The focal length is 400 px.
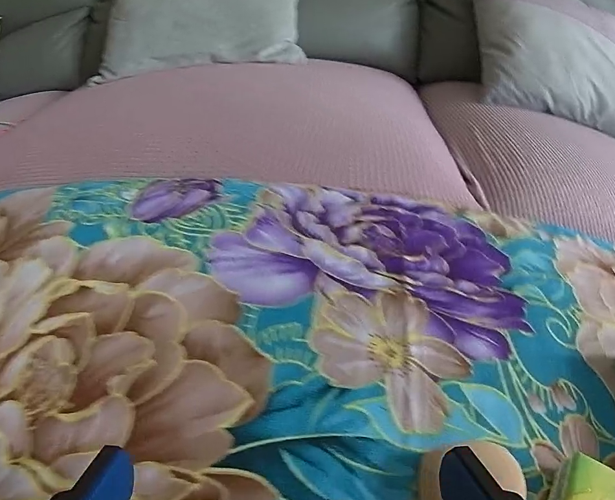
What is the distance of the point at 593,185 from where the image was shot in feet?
1.319

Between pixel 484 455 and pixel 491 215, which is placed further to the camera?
pixel 491 215

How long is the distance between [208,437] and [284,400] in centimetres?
3.9

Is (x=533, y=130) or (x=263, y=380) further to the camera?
(x=533, y=130)

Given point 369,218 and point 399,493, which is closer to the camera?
point 399,493

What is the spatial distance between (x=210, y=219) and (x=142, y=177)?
0.385ft

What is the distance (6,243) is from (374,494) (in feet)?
1.057

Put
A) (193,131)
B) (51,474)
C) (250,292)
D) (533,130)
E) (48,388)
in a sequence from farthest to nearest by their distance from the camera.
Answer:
(533,130), (193,131), (250,292), (48,388), (51,474)

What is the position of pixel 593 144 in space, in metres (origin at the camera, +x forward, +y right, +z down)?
(0.512, 0.458, -0.201)

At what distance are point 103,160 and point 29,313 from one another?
0.227 meters

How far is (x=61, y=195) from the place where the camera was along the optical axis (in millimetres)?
319

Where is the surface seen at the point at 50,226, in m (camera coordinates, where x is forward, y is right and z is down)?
(0.276, -0.206, -0.030)

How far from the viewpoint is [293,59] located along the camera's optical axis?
0.656 metres

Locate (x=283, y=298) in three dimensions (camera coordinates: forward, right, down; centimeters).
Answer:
(22.4, -1.3, 2.7)

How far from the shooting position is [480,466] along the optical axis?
88 mm

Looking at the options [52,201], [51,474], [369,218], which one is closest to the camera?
[51,474]

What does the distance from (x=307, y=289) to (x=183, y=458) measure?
0.118 metres

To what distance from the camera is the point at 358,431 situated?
0.534 ft

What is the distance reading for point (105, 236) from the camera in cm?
26.4

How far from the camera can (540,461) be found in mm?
149

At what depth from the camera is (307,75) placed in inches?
23.25

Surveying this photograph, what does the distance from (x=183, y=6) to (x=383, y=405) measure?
763 mm

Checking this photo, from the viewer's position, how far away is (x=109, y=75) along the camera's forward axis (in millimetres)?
646
